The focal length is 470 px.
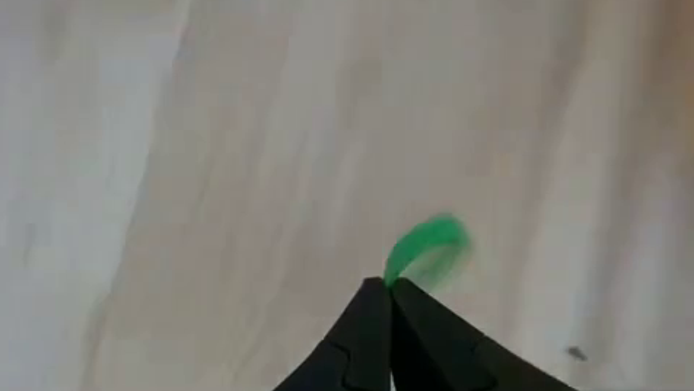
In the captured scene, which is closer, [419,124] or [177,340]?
[177,340]

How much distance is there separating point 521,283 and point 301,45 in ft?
0.53

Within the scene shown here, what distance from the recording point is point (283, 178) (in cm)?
21.8

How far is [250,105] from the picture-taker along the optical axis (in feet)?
0.71

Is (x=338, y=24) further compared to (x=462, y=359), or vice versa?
(x=338, y=24)

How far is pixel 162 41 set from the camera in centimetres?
20.8

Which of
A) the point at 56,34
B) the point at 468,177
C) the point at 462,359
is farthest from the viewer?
the point at 468,177

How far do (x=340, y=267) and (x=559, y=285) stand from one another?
0.12m

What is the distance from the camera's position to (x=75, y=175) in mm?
197

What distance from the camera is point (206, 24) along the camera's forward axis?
0.698ft

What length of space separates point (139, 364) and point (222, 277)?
0.05 m

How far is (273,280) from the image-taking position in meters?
0.21

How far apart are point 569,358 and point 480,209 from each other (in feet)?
0.31

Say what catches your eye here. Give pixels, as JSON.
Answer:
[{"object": "small green rubber band", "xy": [427, 247]}]

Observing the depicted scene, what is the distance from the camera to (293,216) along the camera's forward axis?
0.715ft

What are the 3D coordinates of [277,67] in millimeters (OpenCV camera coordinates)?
(-32, -59, 219)

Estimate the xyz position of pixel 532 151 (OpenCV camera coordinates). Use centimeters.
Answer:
(9.7, -2.3, 24.8)

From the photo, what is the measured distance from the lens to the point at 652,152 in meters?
0.27
